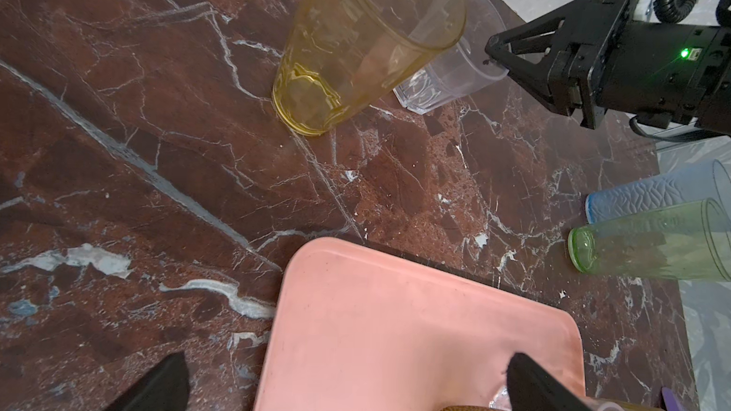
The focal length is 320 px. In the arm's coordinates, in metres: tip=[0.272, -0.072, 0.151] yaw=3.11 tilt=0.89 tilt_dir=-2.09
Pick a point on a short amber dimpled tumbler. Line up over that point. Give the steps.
Short amber dimpled tumbler: pixel (335, 52)
Where the gripper would land: (240, 331)
Gap right in the image ≈ 0.015 m
Gap up in the image ≈ 0.139 m
Image right, in the arm's axes = (cos(yaw), sin(yaw)) = (cos(3.11), sin(3.11)) = (-1.000, 0.032)
Image up, in the arm's axes = (-sin(yaw), cos(yaw)) = (-0.032, -1.000)
Move = gap right * image right + gap up * image up = 0.015 * (-1.000, 0.032) + 0.139 * (-0.032, -1.000) = (-0.019, -0.139) m
Goal = tip + move = (0.272, -0.072) + (-0.019, -0.139) = (0.253, -0.211) m
Length of the move = sqrt((-0.019)^2 + (-0.139)^2) = 0.140 m
Lined up before the move (within 0.02 m)? 0.140 >= 0.02, so no
